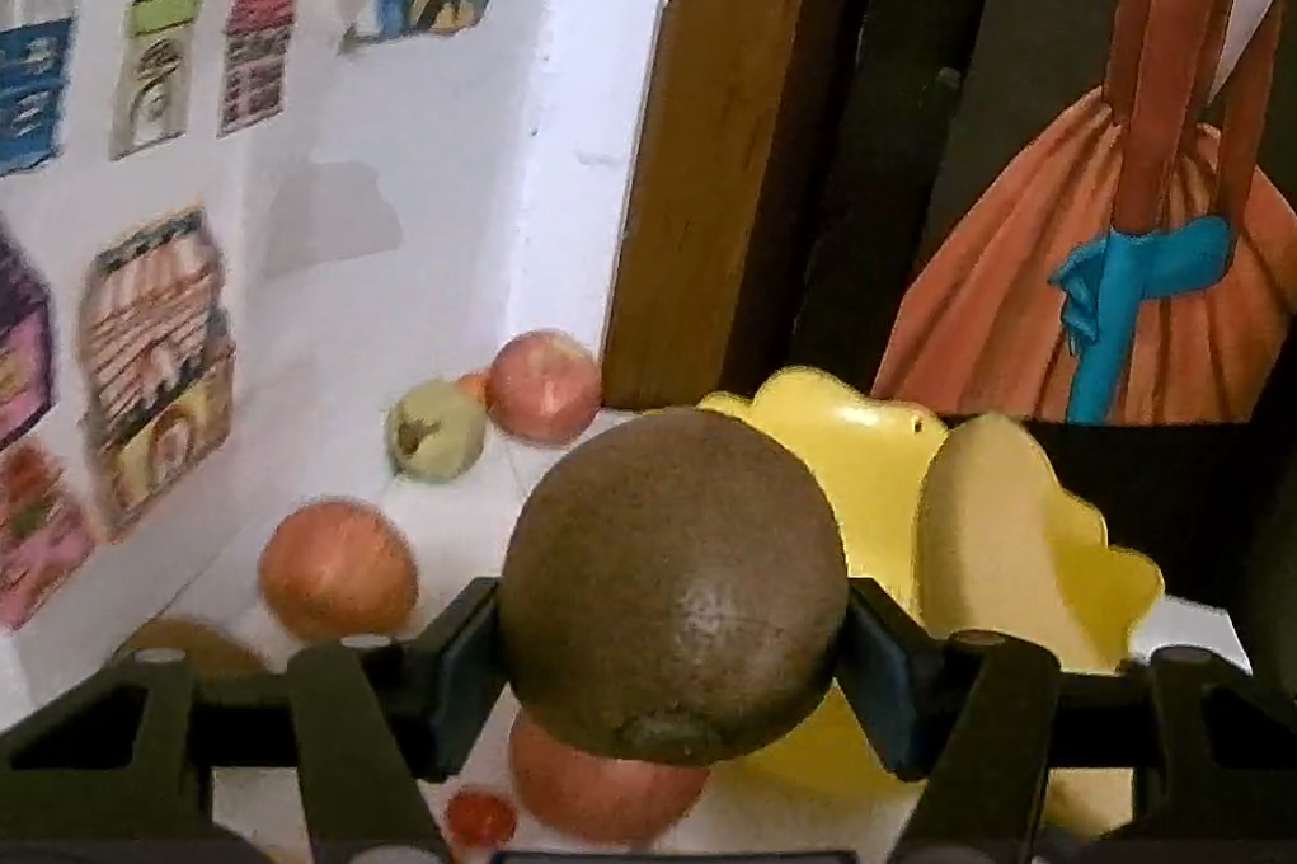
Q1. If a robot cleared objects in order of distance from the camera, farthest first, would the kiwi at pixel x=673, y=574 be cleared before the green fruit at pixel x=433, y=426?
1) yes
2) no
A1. 2)

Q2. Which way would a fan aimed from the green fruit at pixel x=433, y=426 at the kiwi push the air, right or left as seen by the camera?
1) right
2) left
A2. 1)

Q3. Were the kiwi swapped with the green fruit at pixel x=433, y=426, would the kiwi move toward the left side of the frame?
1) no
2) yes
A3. 2)

